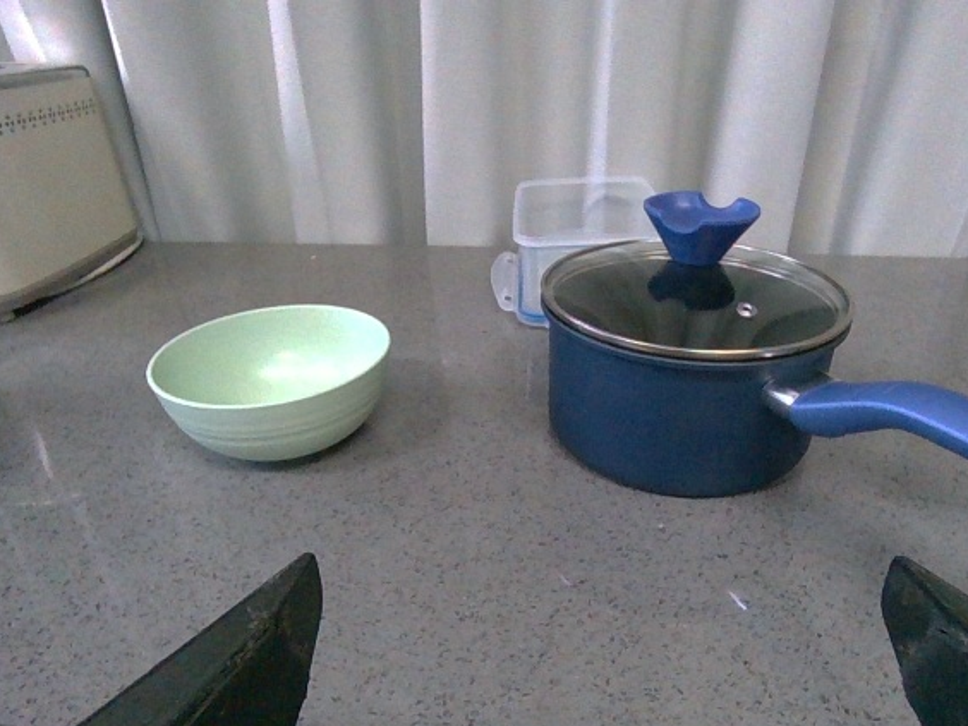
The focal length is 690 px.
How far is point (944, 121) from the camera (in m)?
0.642
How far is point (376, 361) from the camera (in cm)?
38.0
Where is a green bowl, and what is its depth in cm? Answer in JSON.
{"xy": [278, 381], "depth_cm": 44.6}
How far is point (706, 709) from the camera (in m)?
0.250
